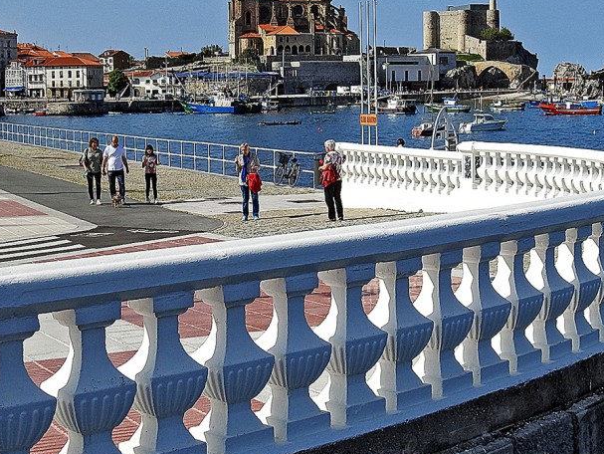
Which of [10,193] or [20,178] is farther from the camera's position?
[20,178]

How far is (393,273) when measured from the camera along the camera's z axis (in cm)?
428

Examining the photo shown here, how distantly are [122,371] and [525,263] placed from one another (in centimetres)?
742

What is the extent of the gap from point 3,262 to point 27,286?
964cm

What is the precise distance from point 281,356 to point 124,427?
112 cm

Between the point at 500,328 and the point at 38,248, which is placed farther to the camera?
the point at 38,248

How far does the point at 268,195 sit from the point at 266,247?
19.0m

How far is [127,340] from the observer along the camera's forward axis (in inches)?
274

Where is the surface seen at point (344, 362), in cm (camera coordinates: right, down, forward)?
(17, 54, 419)

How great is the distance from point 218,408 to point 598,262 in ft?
8.39

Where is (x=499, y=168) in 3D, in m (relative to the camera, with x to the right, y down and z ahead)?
(3.03, -0.90, 15.90)

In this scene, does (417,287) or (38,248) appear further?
(38,248)

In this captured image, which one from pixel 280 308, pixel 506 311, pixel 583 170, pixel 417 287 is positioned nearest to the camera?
pixel 280 308

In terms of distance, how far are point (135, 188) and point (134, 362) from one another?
69.4 feet

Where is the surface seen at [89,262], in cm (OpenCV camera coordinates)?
(-75, 12, 370)

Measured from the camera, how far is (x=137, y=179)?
27.1 metres

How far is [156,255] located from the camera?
377 cm

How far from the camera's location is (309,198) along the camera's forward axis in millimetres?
22118

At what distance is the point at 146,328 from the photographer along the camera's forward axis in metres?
3.72

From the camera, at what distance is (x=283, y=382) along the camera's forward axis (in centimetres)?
403

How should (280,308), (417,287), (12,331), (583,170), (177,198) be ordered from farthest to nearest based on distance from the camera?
(177,198) > (583,170) > (417,287) > (280,308) > (12,331)

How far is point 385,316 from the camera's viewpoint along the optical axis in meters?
4.38

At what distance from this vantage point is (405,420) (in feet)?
14.5
